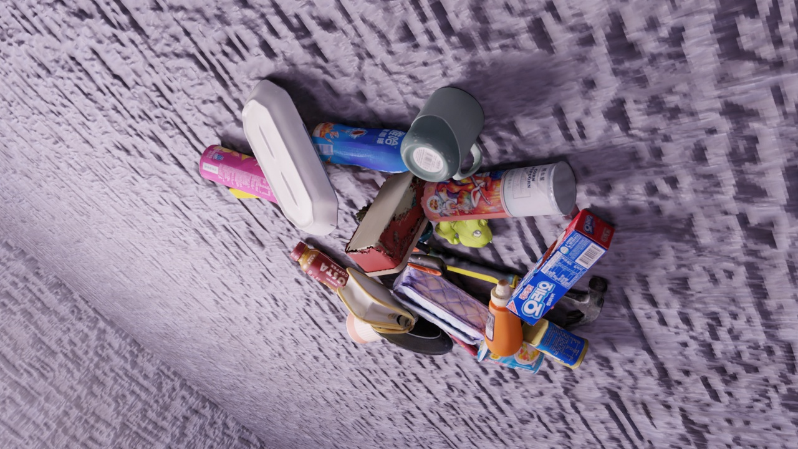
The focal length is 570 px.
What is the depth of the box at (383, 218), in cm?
87.9
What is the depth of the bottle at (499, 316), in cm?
98.1
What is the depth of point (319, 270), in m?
1.20
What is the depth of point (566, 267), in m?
0.83
